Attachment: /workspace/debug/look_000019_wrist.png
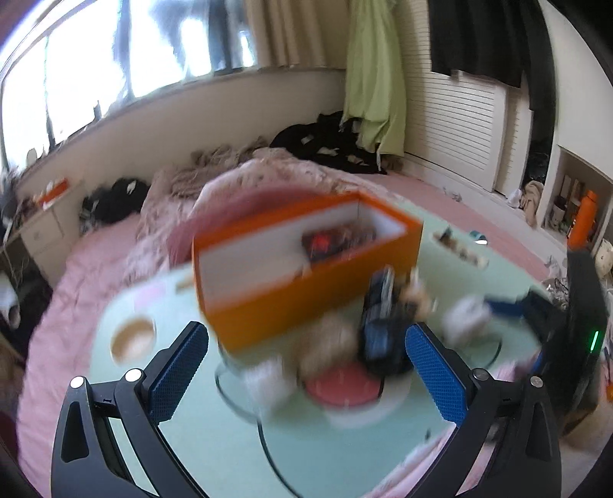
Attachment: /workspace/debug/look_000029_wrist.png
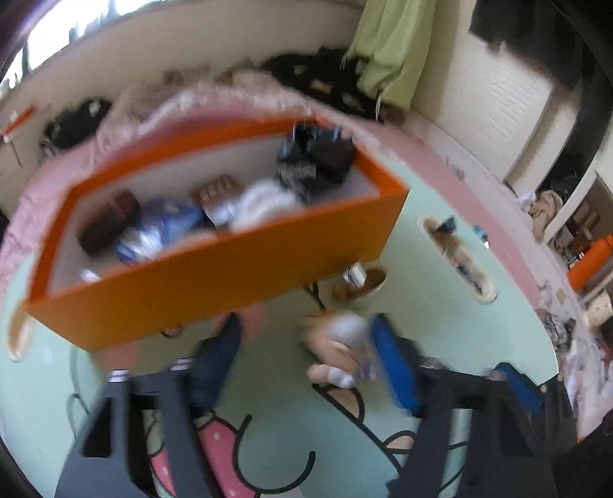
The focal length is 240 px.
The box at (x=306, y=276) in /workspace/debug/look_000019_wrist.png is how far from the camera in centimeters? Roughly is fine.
About 19 centimeters from the camera.

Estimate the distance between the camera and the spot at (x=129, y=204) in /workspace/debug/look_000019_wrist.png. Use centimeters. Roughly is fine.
93 centimeters from the camera.

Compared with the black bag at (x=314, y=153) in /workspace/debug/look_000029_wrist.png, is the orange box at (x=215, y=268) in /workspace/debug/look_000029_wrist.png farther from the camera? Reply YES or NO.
NO

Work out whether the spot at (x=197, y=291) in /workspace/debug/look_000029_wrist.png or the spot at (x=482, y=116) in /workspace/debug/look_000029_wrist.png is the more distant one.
The spot at (x=482, y=116) in /workspace/debug/look_000029_wrist.png, I'd say.

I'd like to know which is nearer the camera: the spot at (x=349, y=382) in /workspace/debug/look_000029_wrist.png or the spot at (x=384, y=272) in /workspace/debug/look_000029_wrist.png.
The spot at (x=349, y=382) in /workspace/debug/look_000029_wrist.png is nearer the lens.

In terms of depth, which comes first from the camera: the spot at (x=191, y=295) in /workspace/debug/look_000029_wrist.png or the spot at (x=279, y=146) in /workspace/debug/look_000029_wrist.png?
The spot at (x=191, y=295) in /workspace/debug/look_000029_wrist.png, I think.

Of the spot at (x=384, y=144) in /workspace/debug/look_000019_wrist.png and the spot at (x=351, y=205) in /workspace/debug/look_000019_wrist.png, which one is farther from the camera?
The spot at (x=384, y=144) in /workspace/debug/look_000019_wrist.png, it's more distant.

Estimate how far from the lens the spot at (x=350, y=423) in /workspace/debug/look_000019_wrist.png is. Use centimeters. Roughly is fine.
It's 15 centimeters away.

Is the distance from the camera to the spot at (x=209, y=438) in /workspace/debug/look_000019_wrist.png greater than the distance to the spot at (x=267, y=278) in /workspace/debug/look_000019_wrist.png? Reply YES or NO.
NO

